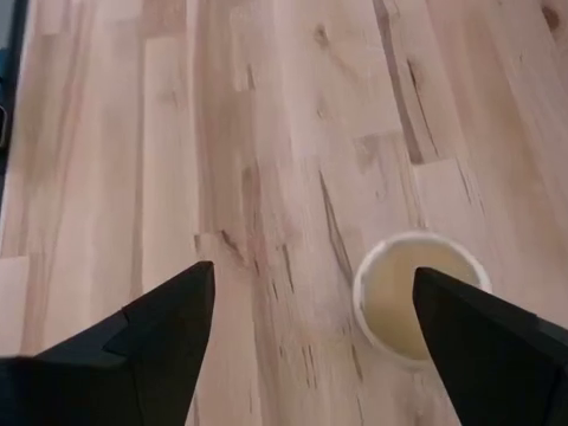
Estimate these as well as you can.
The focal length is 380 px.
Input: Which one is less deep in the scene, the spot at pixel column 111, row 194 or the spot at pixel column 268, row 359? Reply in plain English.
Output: Going with the spot at pixel column 268, row 359.
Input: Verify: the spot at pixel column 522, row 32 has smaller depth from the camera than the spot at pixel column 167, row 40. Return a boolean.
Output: True
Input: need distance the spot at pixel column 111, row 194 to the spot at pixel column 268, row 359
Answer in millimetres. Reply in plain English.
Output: Around 193 millimetres.
